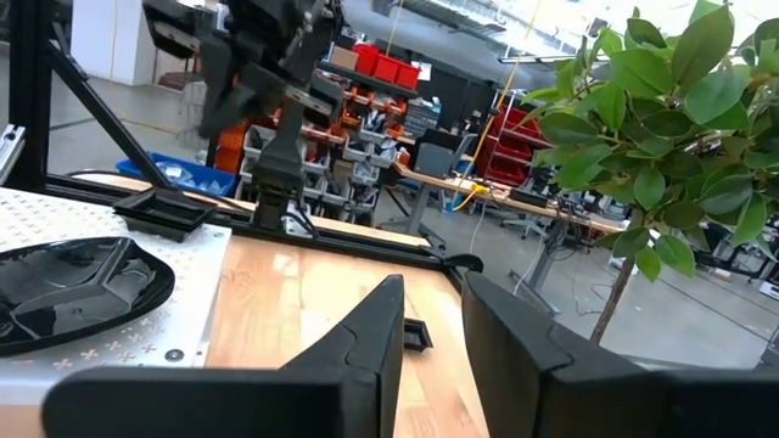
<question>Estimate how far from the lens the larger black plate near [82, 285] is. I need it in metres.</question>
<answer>0.205 m.</answer>
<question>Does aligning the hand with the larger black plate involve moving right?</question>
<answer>No.</answer>
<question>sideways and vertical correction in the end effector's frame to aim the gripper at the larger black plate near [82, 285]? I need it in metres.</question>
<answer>0.174 m left and 0.048 m down.</answer>
